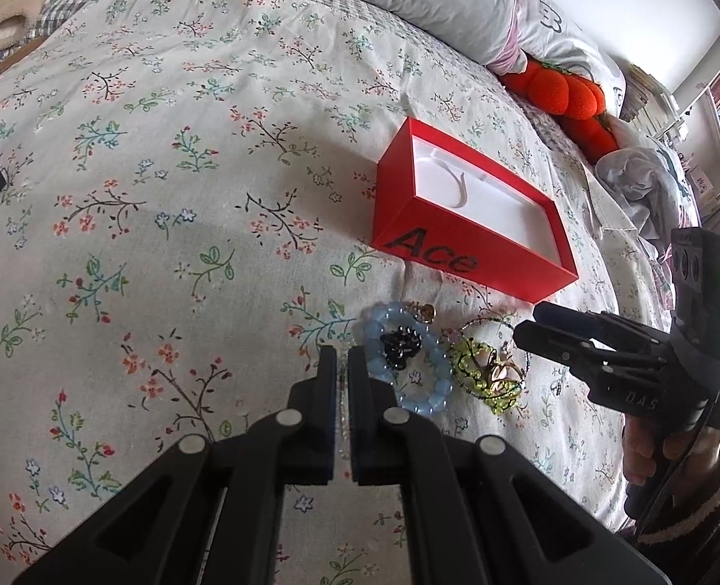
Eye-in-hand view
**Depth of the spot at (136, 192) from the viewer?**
0.144 meters

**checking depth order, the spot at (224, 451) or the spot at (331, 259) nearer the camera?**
the spot at (224, 451)

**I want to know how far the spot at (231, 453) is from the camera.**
0.067 meters

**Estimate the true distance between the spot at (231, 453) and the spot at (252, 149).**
0.203 meters

